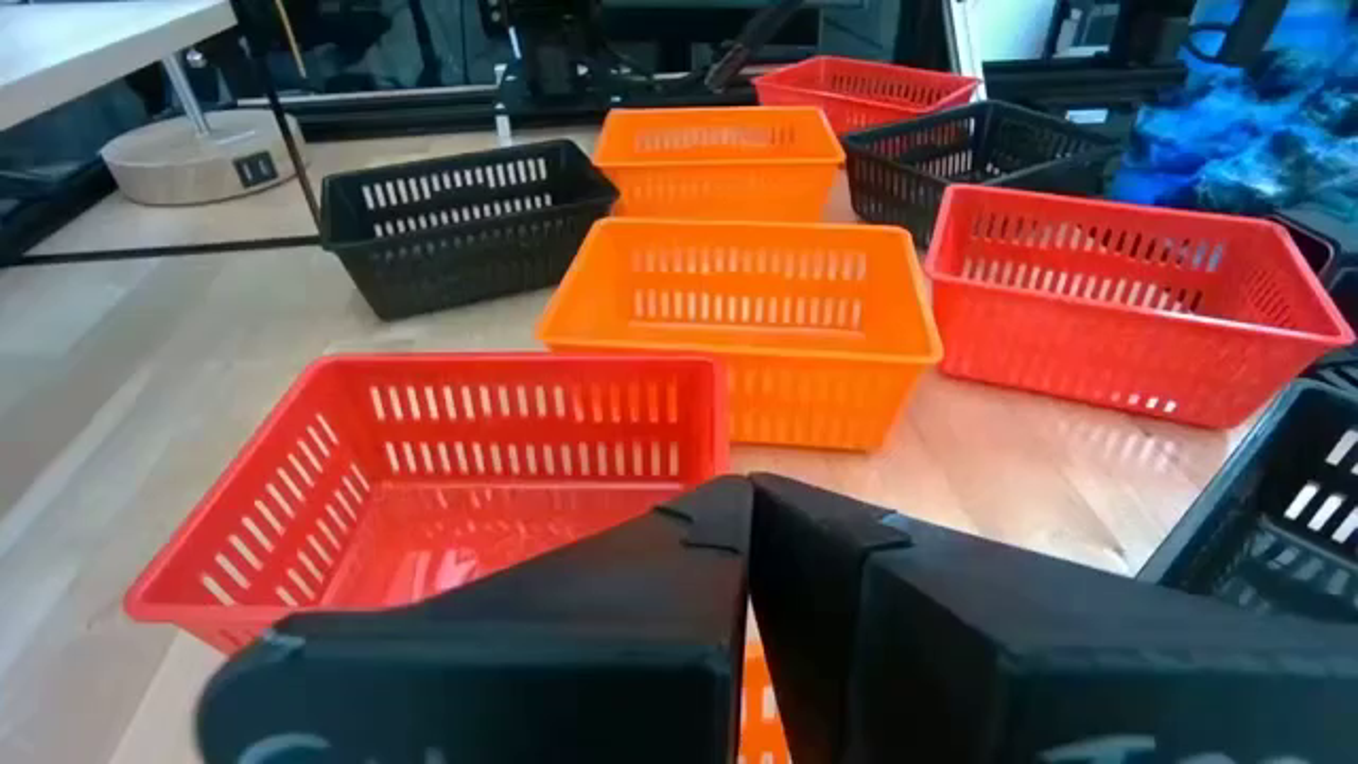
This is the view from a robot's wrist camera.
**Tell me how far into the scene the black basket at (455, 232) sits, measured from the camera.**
35.9 centimeters from the camera.

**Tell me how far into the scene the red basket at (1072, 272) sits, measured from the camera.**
36.1 centimeters from the camera.

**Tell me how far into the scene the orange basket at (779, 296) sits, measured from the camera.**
35.9 centimeters from the camera.

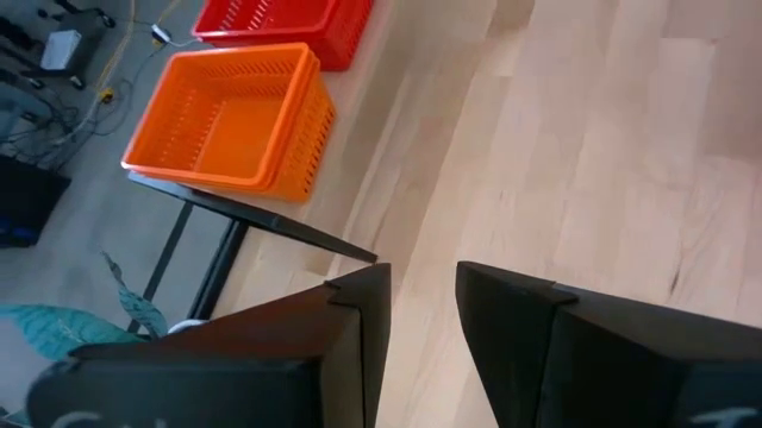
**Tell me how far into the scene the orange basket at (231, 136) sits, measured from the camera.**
34.6 centimeters from the camera.

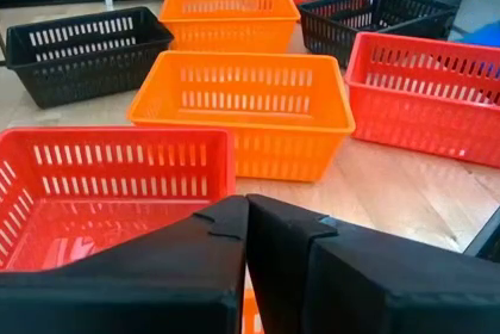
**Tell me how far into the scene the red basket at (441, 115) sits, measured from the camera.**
28.4 centimeters from the camera.

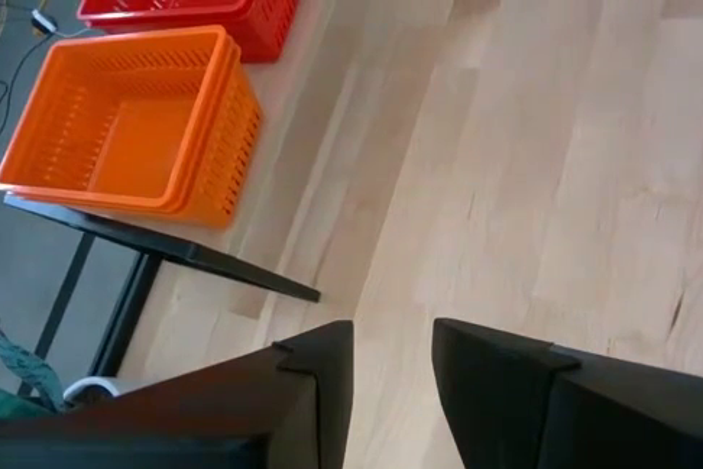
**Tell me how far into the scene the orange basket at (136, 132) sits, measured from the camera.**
33.9 centimeters from the camera.

